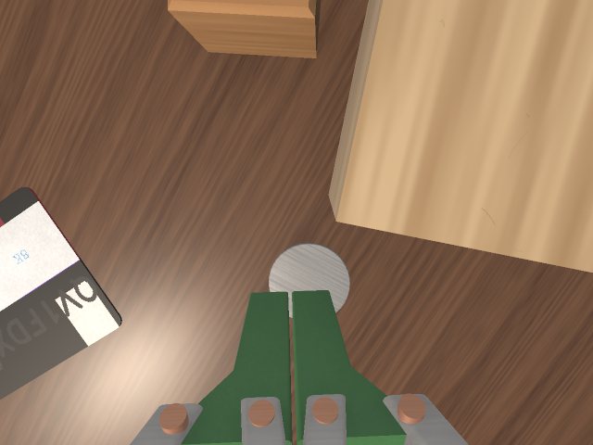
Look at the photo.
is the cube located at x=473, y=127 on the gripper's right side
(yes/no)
yes
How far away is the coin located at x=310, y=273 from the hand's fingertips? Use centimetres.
roughly 1.9 centimetres
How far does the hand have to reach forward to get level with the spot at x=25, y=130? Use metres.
roughly 0.046 metres
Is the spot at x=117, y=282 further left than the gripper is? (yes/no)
yes
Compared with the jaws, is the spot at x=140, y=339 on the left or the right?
left
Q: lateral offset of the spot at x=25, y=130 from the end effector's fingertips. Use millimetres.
left by 81 millimetres
